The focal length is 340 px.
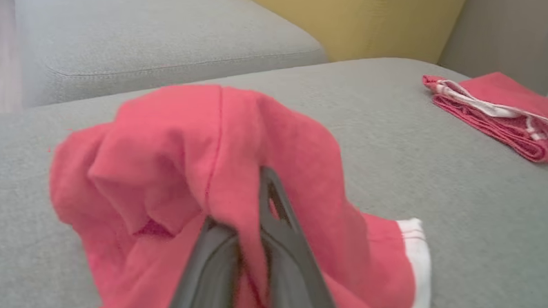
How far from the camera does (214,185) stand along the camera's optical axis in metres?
0.083

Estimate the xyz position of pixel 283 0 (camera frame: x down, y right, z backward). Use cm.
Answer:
(-39.5, 2.3, -86.4)

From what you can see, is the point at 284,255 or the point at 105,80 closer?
the point at 284,255

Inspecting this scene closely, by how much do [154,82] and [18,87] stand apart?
803mm

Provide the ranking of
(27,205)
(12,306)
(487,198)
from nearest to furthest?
(12,306) < (27,205) < (487,198)

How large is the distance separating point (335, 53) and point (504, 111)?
438 millimetres

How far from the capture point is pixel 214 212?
0.080 meters

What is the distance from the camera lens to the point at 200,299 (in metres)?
0.062

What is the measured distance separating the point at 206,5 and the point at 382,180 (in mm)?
601

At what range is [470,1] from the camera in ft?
2.655

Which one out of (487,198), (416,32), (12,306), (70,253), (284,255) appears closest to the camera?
(284,255)

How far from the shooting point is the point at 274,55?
0.628m

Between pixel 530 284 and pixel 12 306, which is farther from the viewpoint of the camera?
pixel 530 284

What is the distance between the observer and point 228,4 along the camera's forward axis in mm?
750

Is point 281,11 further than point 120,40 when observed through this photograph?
Yes

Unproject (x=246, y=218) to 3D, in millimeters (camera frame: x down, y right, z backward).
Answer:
(15, -7, -80)

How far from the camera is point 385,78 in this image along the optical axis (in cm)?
48.4

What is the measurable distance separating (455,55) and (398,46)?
0.719 ft

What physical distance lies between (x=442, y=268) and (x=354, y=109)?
198 millimetres

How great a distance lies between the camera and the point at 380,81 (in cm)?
46.4

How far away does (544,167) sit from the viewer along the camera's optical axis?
350 millimetres

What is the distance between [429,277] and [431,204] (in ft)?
0.259

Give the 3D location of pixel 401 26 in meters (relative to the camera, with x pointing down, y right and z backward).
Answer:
(-0.266, 0.263, -0.714)
